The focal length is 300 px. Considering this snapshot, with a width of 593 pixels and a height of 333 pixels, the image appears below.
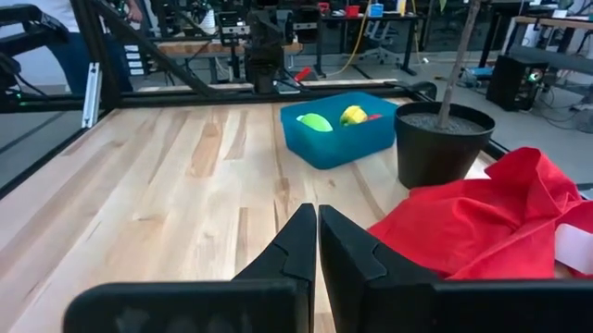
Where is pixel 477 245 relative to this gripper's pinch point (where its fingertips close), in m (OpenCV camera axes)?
(0.161, 0.058, 0.172)

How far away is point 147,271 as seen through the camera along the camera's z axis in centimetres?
29.3

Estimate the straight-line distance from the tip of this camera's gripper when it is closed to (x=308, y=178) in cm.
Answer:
32.7

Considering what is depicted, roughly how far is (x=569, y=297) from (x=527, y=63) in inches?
144.98

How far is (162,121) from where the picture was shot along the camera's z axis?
63.3 centimetres

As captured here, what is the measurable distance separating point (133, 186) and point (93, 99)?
337 mm

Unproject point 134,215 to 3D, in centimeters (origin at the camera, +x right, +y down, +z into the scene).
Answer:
(-19.6, 6.2, 36.7)

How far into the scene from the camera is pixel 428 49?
5.084 metres

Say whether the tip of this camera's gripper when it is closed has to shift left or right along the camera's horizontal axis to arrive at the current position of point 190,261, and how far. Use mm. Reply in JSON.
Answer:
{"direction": "left", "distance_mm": 116}

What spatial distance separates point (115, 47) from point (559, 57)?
3722 mm

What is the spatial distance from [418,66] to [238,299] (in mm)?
5320

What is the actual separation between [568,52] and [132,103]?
4242 mm

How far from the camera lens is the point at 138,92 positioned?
758mm

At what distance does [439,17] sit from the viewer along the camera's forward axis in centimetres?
483.3

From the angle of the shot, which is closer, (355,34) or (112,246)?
(112,246)

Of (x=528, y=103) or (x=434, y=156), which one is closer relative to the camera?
(x=434, y=156)

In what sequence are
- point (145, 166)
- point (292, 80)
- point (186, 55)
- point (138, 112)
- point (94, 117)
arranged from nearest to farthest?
point (145, 166), point (94, 117), point (138, 112), point (292, 80), point (186, 55)

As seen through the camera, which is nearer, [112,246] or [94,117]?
[112,246]

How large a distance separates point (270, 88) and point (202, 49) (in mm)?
1075

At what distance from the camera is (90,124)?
0.613 metres

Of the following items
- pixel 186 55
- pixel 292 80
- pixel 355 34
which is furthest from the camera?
pixel 355 34

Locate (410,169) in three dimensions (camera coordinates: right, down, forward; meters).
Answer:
(0.151, 0.006, 0.395)

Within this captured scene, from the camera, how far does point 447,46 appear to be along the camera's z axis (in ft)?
16.724

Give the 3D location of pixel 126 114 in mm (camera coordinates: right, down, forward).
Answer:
(-379, -114, 674)

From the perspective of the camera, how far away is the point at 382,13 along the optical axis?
3806mm

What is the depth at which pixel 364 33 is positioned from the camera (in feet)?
14.993

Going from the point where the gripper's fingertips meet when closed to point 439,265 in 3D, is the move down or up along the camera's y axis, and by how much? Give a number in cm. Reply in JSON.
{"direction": "down", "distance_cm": 7.6}
